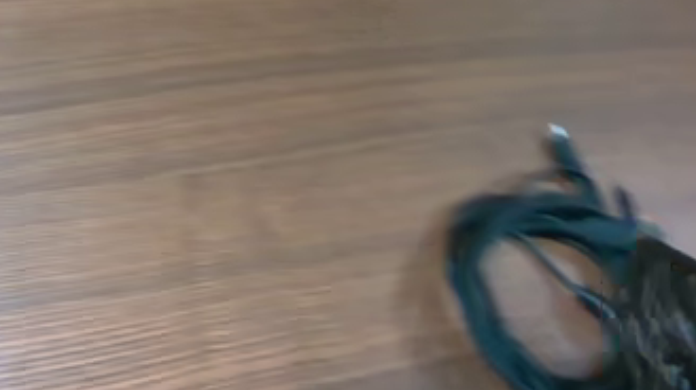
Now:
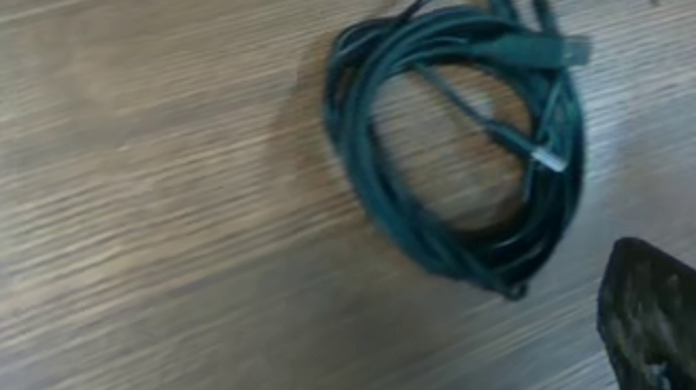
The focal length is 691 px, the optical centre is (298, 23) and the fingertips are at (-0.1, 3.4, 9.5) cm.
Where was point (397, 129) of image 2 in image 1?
[503, 286]
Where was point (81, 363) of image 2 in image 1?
out of view
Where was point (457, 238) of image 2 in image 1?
[553, 380]
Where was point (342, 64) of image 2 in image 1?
[460, 228]
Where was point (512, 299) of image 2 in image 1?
out of view
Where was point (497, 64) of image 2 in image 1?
[586, 242]
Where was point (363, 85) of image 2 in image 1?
[478, 246]
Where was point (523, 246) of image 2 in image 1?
out of view
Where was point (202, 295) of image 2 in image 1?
out of view
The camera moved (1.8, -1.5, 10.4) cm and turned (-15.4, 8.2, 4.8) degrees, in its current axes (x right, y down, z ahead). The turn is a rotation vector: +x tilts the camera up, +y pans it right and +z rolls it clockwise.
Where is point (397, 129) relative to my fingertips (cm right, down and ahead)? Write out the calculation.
Same point in image 1: (503, 286)
Lens distortion: small
Without the rotation = (503, 286) rotated by (15.4, -8.2, -4.8) degrees = (402, 72)
Parallax in y = 72 - 129 = -57 px
Pixels from centre = 72 - 23 = 49 px
Depth = (focal length * move down - pixels from centre * move ahead) / parallax = (691 * (-1.5) - 49 * 10.4) / (-57) = (-1036.5 - 509.6) / (-57) = -1546.1 / (-57) = 27.1 cm
Right of the camera = (x - centre x) * depth / focal length = (397 - 298) * 27.1 / 691 = 3.9 cm
Down from the camera = (y - centre y) * depth / focal length = (129 - 23) * 27.1 / 691 = 4.2 cm
From the fingertips = (right, down, depth) - fingertips = (3.9, 4.2, 27.1) - (-0.1, 3.4, 9.5) = (4.0, 0.8, 17.6) cm
If I closed now, would that point be between the fingertips? no
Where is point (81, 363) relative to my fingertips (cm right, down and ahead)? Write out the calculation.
Same point in image 1: out of view, so can't triangulate
Depth: about 21.6 cm
Right of the camera: about -6.8 cm
Down from the camera: about 10.8 cm
From the fingertips = (right, down, depth) - fingertips = (-6.8, 10.8, 21.6) - (-0.1, 3.4, 9.5) = (-6.7, 7.4, 12.1) cm
If I closed now, would that point be between the fingertips? no
